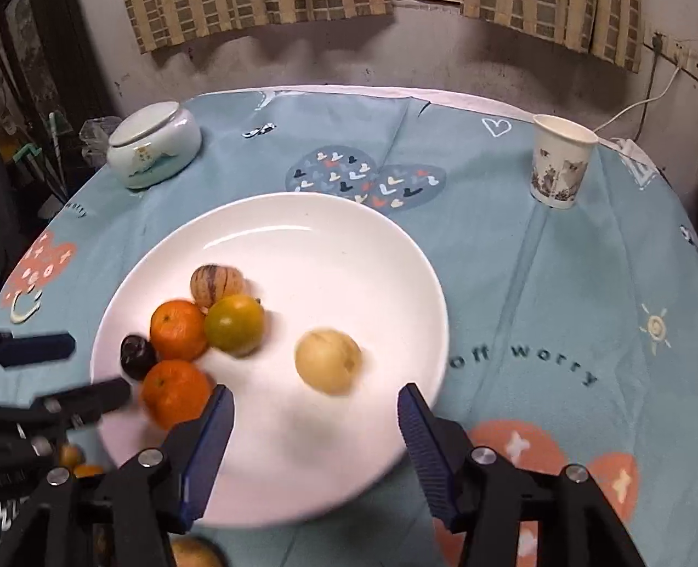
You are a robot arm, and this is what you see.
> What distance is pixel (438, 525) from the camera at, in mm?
149
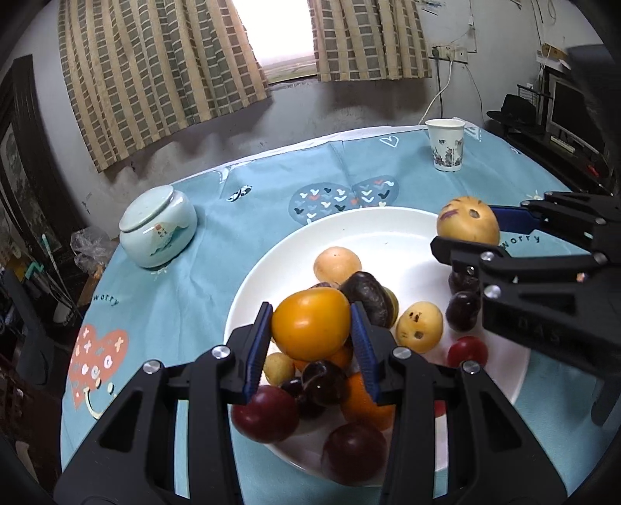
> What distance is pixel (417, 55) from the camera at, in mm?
612
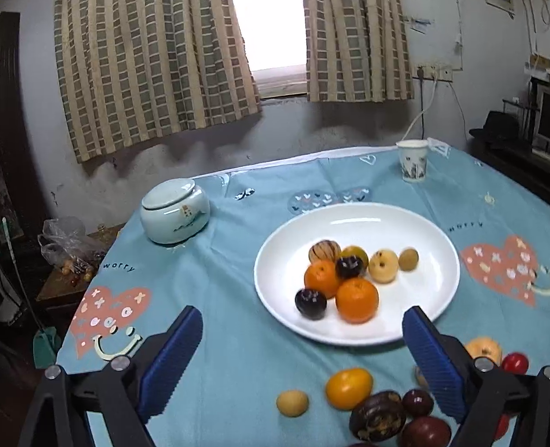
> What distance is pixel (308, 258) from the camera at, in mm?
369
